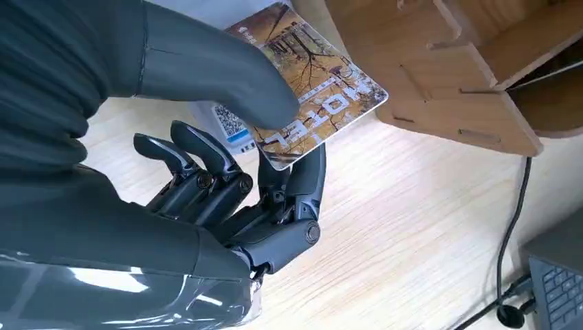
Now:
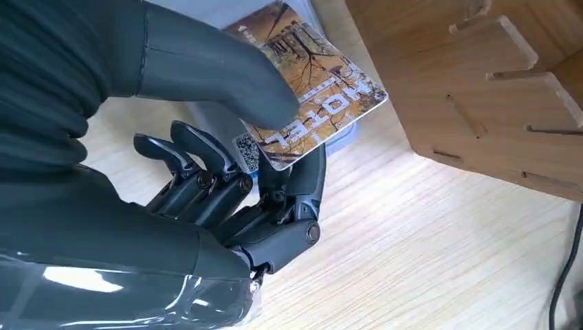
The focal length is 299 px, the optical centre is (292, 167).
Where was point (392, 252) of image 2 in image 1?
[361, 211]
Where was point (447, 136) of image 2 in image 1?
[403, 102]
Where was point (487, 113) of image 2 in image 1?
[430, 79]
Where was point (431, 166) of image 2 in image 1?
[395, 133]
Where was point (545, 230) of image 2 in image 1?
[496, 190]
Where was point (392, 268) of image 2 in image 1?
[361, 225]
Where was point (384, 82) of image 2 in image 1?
[350, 55]
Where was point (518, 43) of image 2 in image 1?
[447, 18]
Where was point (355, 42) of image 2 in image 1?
[324, 17]
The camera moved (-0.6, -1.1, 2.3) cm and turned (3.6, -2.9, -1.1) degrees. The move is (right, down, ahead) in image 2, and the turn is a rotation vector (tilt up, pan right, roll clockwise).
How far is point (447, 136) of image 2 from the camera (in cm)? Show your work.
Match in image 1: (403, 102)
Lens distortion: small
Corrected for the turn = (403, 102) rotated by (-3.6, 2.9, 1.1) degrees = (420, 123)
Disparity in x = 420 - 447 = -27 px
Pixels from centre = 420 - 292 = 128 px
Depth = (focal length * move right - pixels from centre * move ahead) / disparity = (299 * (-0.6) - 128 * 2.3) / (-27) = (-179.4 - 294.4) / (-27) = -473.8 / (-27) = 17.5 cm
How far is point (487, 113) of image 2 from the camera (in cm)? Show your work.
Match in image 1: (430, 79)
Lens distortion: small
Corrected for the turn = (430, 79) rotated by (-3.6, 2.9, 1.1) degrees = (448, 100)
Disparity in x = 448 - 487 = -39 px
Pixels from centre = 448 - 292 = 156 px
Depth = (focal length * move right - pixels from centre * move ahead) / disparity = (299 * (-0.6) - 156 * 2.3) / (-39) = (-179.4 - 358.8) / (-39) = -538.2 / (-39) = 13.8 cm
